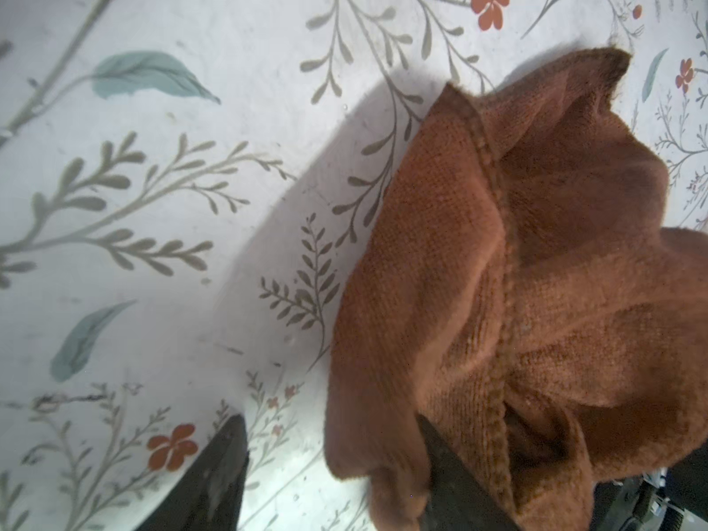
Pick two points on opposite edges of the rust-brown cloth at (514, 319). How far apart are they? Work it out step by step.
Actual span: about 13.8 cm
Edges: (409, 150), (614, 478)
Span in pixels = sqrt((614 - 409)^2 + (478 - 150)^2) = 387 px
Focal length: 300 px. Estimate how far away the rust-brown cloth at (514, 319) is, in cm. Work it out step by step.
Distance from the camera = focal length * actual span / span in pixels = 300 * 13.8 / 387 = 10.7 cm
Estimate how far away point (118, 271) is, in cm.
7.6
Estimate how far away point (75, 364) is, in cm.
7.6
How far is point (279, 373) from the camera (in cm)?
10.0
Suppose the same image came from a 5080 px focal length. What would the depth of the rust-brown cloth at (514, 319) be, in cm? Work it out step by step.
Distance from the camera = focal length * actual span / span in pixels = 5080 * 13.8 / 387 = 181.1 cm
